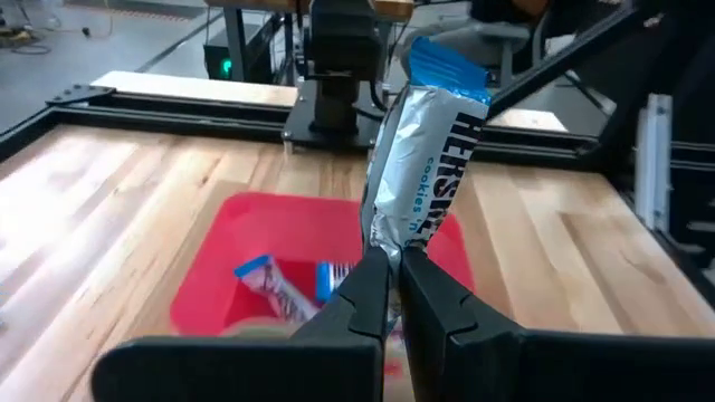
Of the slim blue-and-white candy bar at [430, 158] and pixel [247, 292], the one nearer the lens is the slim blue-and-white candy bar at [430, 158].
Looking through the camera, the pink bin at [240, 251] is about 293 mm away.
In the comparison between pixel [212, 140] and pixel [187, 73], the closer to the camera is pixel [212, 140].
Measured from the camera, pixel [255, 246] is 299 mm away.
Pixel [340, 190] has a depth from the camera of 410 mm.
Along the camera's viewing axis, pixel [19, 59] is 2699 mm out.
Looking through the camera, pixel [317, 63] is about 396 mm away.
